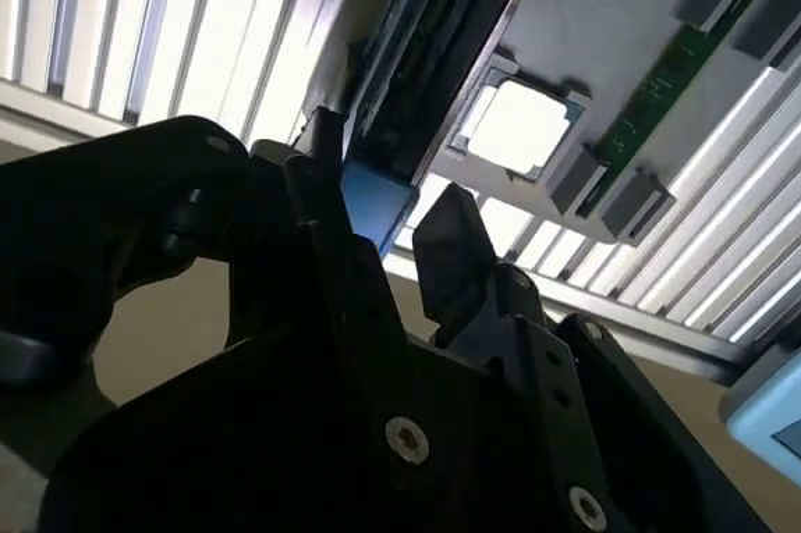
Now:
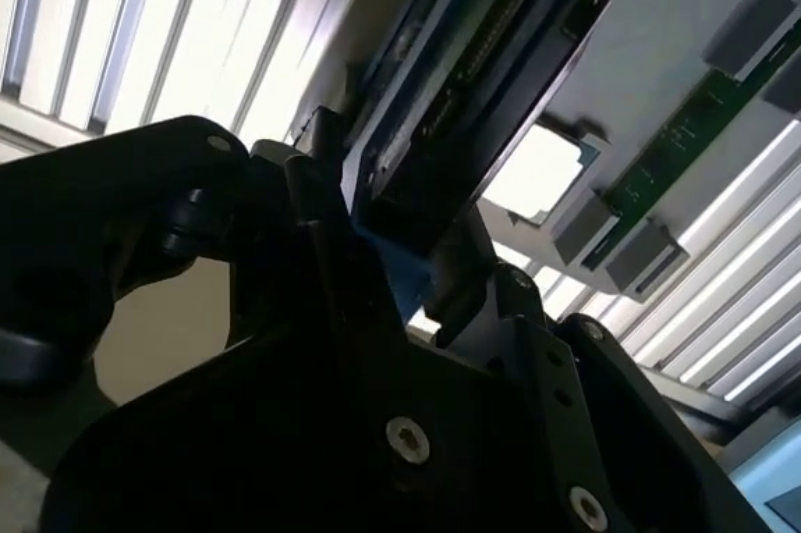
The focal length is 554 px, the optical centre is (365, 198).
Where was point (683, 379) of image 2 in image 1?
[687, 323]
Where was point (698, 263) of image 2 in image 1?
[693, 207]
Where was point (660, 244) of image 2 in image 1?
[648, 190]
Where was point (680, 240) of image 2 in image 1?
[671, 187]
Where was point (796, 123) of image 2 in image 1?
[769, 69]
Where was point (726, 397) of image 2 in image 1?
[731, 338]
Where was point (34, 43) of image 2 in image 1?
[72, 45]
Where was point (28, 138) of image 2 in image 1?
[69, 131]
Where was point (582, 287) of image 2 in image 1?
[582, 239]
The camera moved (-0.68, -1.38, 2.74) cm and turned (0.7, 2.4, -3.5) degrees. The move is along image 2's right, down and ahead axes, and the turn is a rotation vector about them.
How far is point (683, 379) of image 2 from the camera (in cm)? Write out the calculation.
In image 1: (687, 323)
Lens distortion: small
With the camera's turn undone = (687, 323) rotated by (-0.7, -2.4, 3.5) degrees = (649, 346)
Disparity in x = 649 - 683 = -34 px
Pixels from centre = 649 - 365 = 284 px
Depth = (focal length · move right - pixels from centre · move ahead) / disparity = (554 · (-0.68) - 284 · 2.74) / (-34) = (-376.72 - 778.16) / (-34) = -1154.88 / (-34) = 34.0 cm
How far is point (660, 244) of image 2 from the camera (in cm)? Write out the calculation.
In image 1: (648, 190)
Lens distortion: small
With the camera's turn undone = (648, 190) rotated by (-0.7, -2.4, 3.5) degrees = (619, 213)
Disparity in x = 619 - 660 = -41 px
Pixels from centre = 619 - 365 = 254 px
Depth = (focal length · move right - pixels from centre · move ahead) / disparity = (554 · (-0.68) - 254 · 2.74) / (-41) = (-376.72 - 695.96) / (-41) = -1072.68 / (-41) = 26.2 cm
